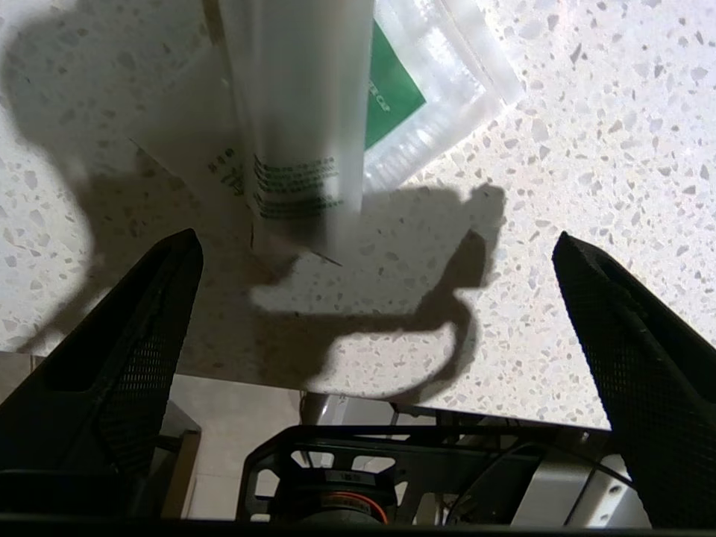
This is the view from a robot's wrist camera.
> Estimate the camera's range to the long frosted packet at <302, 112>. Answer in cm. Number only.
11.4
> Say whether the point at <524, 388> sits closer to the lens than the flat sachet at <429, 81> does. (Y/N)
N
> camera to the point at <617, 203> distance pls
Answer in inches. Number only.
6.7
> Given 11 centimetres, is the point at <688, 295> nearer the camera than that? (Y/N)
N
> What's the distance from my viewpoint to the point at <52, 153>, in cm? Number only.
14.4
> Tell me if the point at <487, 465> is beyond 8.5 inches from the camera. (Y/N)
Y
